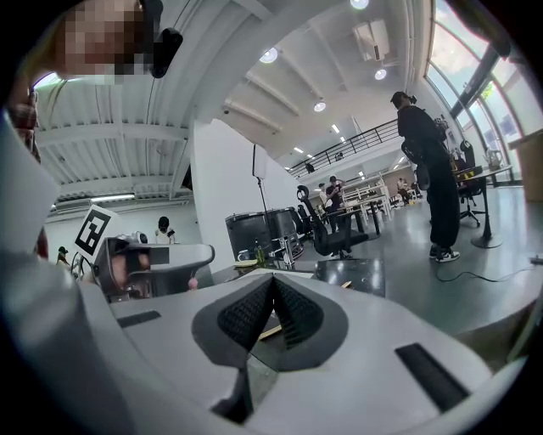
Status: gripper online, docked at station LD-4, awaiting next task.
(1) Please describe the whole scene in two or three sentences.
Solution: This is a wide-angle view of a bright, high-ceilinged indoor workspace with a grey floor, desks and chairs, and several people. Grey and black gripper jaws fill the foreground, and a person in dark clothes and a cap stands on the right. There are tall windows on the right and a railed upper level in the background.
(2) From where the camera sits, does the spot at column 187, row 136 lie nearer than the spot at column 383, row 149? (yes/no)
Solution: yes
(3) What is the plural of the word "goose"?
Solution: Geese
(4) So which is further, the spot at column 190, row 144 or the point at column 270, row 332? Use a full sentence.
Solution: Given the spot at column 190, row 144 and the point at column 270, row 332, the farther one from the lens is the spot at column 190, row 144.
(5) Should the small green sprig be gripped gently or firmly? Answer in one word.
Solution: Gently
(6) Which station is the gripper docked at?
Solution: Station LD-4
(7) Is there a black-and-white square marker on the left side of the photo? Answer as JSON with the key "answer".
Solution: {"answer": "yes"}
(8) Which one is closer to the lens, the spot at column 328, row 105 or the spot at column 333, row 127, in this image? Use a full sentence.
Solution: Of the spot at column 328, row 105 and the spot at column 333, row 127, the one in front from the camera's view is the spot at column 328, row 105.
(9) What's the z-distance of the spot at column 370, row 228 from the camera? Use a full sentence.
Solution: The spot at column 370, row 228 lies at roughly 2.9 m from the camera.
